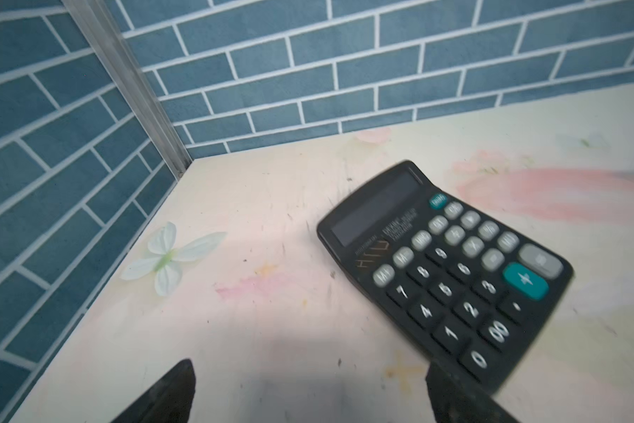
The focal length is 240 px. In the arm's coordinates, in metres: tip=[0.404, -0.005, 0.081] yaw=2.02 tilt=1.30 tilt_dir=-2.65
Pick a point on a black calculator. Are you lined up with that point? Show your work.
Black calculator: pixel (467, 285)
Going straight down, the gripper lands at: (329, 406)
Error right in the image ≈ 0.098 m
Error up in the image ≈ 0.054 m
Image right, in the arm's axes = (cos(yaw), sin(yaw)) = (cos(2.02), sin(2.02)) = (-0.434, 0.901)
Image up, in the arm's axes = (-sin(yaw), cos(yaw)) = (-0.901, -0.434)
Move = error right × image right + error up × image up = 0.098 × (-0.434, 0.901) + 0.054 × (-0.901, -0.434) = (-0.091, 0.065) m
Target = tip + move = (0.404, -0.005) + (-0.091, 0.065) = (0.313, 0.060) m
Distance to move = √((-0.091)² + 0.065²) = 0.112 m
Lined up (within 0.02 m)? 0.112 ≥ 0.02, so no
